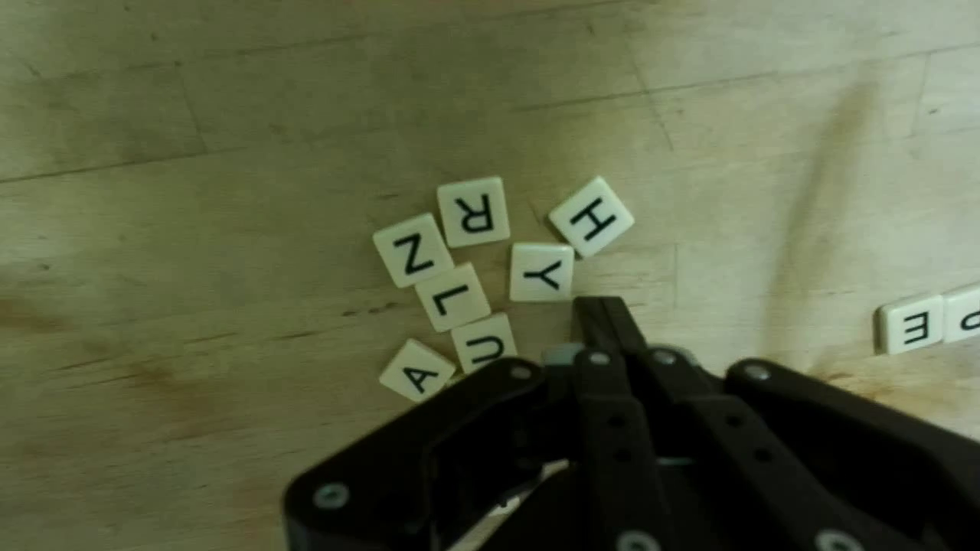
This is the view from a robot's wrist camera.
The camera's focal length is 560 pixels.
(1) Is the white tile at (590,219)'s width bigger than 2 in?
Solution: No.
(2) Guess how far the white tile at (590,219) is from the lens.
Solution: Around 0.164 m.
